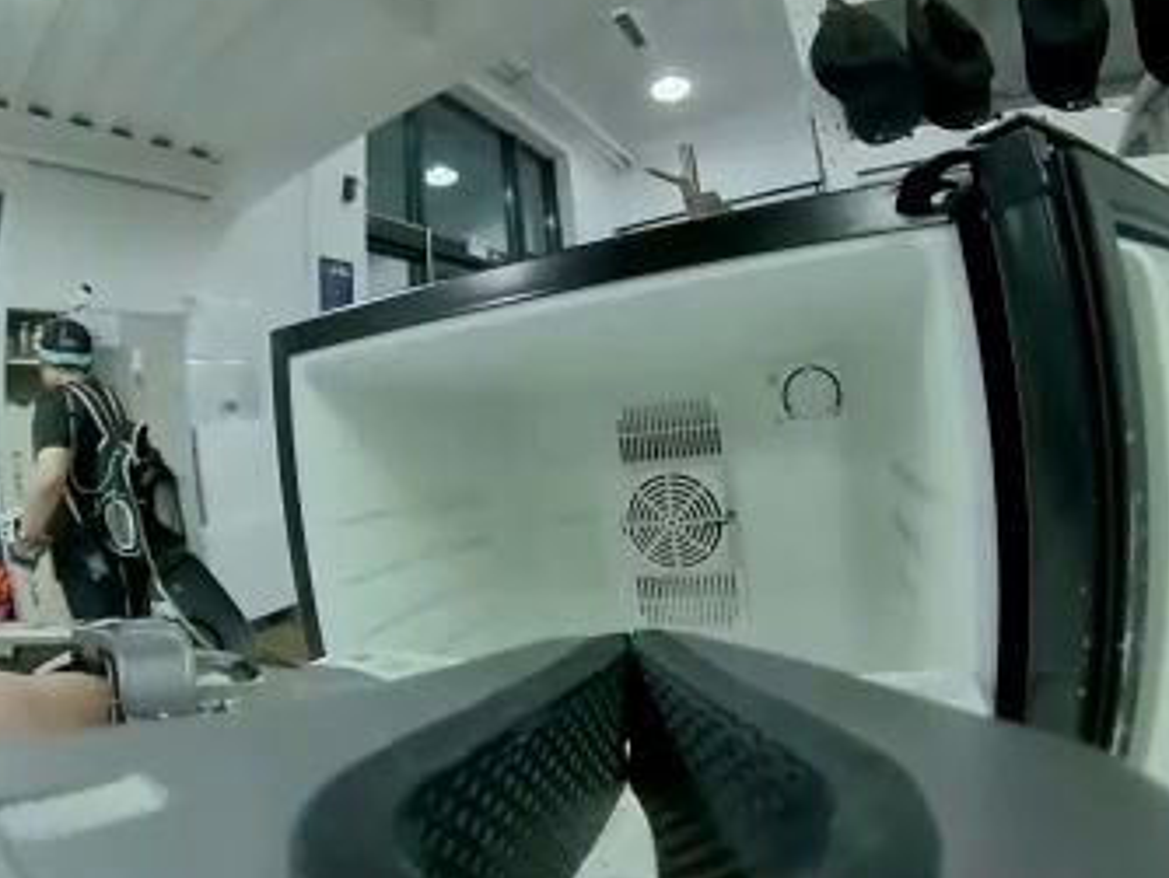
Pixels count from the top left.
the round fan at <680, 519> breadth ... 91mm.
